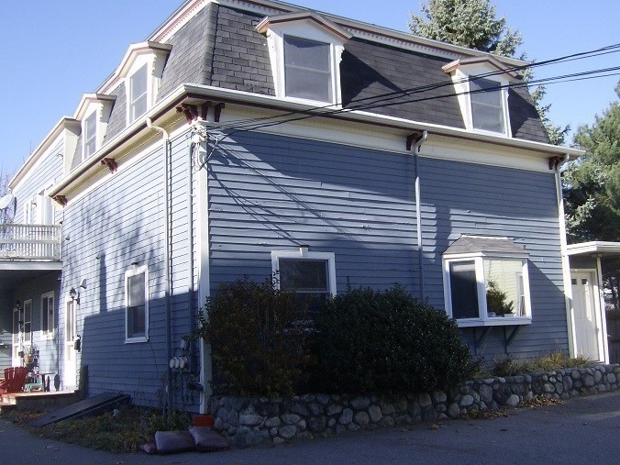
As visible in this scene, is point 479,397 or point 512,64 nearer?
point 479,397

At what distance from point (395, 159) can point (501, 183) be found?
2.94 metres

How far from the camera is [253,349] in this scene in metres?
11.3

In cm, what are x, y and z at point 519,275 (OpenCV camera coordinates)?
(436, 90, 1556)

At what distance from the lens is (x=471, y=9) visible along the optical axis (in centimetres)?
2467

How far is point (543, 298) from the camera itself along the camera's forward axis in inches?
647

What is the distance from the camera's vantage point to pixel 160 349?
13.2 meters

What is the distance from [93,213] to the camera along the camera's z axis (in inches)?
674

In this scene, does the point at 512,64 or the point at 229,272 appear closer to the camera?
the point at 229,272

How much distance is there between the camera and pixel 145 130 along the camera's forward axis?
13.9 metres

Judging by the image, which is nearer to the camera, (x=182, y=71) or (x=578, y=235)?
(x=182, y=71)

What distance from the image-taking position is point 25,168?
959 inches

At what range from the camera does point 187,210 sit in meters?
12.6

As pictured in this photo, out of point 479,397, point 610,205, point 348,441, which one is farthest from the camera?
point 610,205

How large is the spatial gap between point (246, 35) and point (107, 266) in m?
5.80

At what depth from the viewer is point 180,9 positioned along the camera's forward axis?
14348 millimetres

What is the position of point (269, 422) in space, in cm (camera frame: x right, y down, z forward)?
(-60, 277, 1098)

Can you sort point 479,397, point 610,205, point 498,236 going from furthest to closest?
point 610,205
point 498,236
point 479,397

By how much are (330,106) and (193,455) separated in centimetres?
662

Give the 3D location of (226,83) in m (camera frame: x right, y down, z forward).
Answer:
(-1.42, -2.56, 12.86)

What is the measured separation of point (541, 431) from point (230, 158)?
21.6 feet

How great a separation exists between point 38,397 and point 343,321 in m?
7.93

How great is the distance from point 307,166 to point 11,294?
1423 cm
